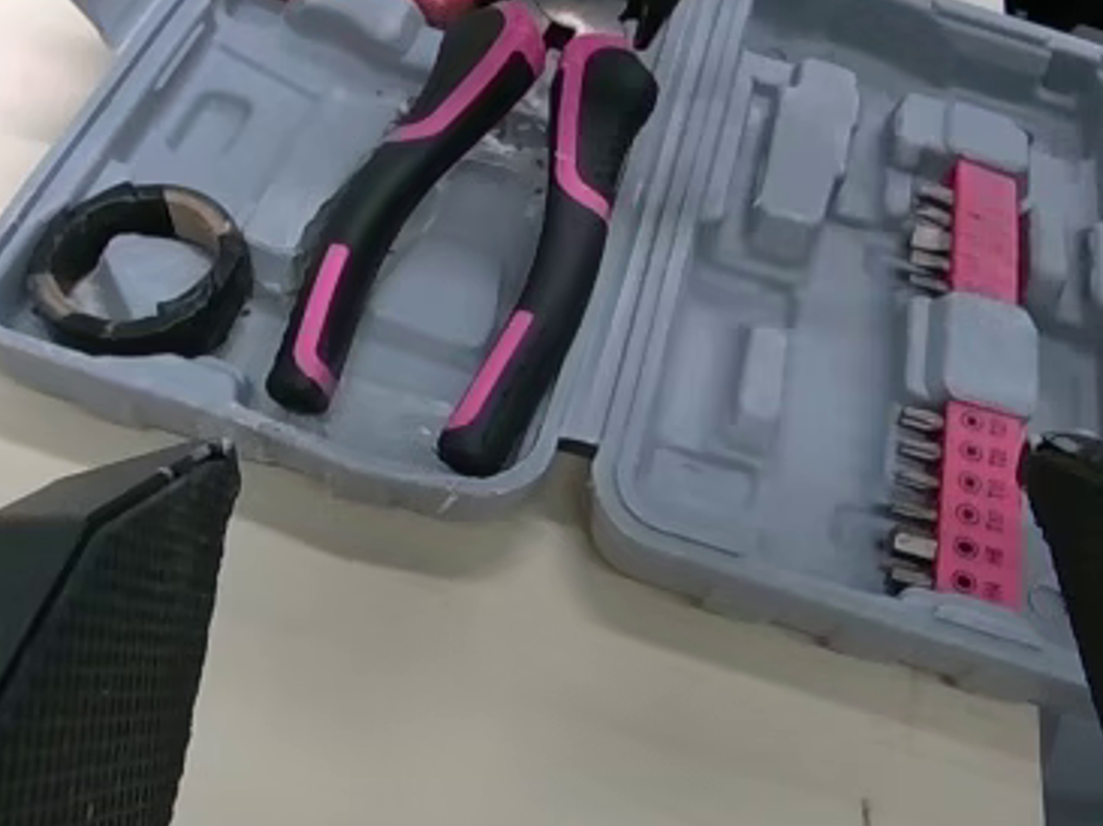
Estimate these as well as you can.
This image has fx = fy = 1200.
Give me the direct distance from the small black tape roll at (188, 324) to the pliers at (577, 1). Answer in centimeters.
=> Approximately 10.8 cm.
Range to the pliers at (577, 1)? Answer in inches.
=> Somewhere near 10.2 in.
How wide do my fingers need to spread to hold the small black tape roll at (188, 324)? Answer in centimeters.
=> 4.3 cm or so.
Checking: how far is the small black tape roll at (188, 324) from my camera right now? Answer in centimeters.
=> The depth is 23.1 cm.
